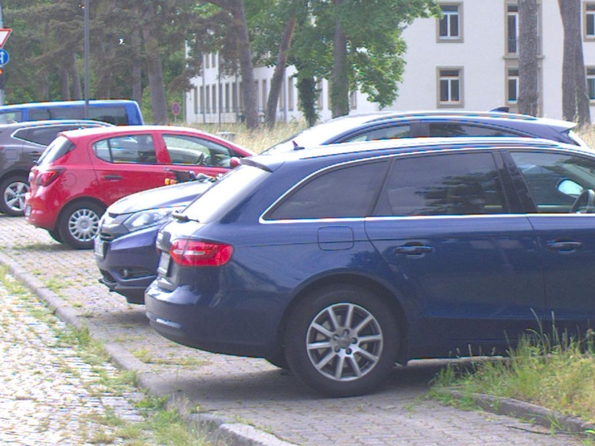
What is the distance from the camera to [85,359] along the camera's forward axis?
15.7m

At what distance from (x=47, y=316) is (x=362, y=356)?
21.9ft

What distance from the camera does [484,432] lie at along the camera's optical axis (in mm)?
11184

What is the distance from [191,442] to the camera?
37.1 ft

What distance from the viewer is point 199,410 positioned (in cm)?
1175

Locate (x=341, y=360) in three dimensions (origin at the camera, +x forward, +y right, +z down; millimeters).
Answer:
(12804, 248, 776)

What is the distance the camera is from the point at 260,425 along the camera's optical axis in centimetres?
1184

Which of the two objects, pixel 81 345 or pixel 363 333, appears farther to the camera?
pixel 81 345

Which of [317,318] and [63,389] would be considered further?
[63,389]

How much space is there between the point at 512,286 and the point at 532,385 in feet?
4.07

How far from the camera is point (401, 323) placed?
1269 centimetres

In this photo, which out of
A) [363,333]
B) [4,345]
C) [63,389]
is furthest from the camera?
[4,345]

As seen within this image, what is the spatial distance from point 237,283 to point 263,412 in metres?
0.74

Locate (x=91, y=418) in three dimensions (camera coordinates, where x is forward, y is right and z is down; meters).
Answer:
(12.66, -1.16, 1.09)

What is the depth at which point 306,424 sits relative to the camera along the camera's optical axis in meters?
11.9

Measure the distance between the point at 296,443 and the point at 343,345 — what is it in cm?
180

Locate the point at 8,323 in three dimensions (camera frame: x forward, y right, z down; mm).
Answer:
(17994, -2302, 801)

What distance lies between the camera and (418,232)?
12913 mm

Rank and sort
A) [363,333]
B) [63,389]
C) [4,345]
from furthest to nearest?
[4,345] > [63,389] > [363,333]

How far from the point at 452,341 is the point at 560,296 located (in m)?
0.66

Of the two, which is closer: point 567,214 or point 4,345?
point 567,214

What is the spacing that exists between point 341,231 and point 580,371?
1815 mm

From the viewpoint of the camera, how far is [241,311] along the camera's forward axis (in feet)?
41.6
